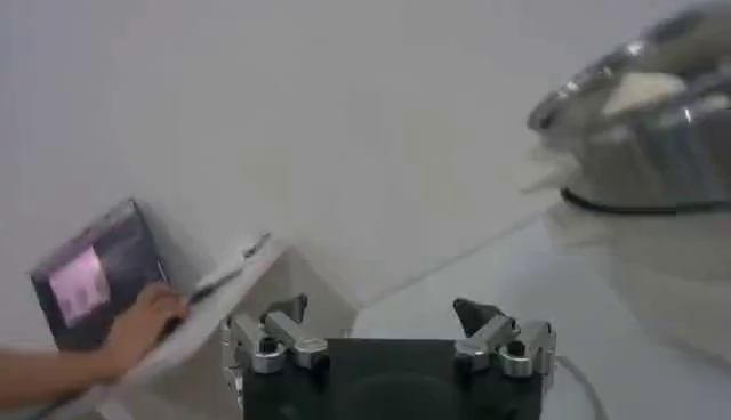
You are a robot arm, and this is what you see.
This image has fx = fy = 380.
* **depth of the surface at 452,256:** 72cm
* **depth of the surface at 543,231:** 62cm
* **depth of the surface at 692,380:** 29cm
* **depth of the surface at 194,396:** 94cm
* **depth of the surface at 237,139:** 74cm
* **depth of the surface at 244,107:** 72cm
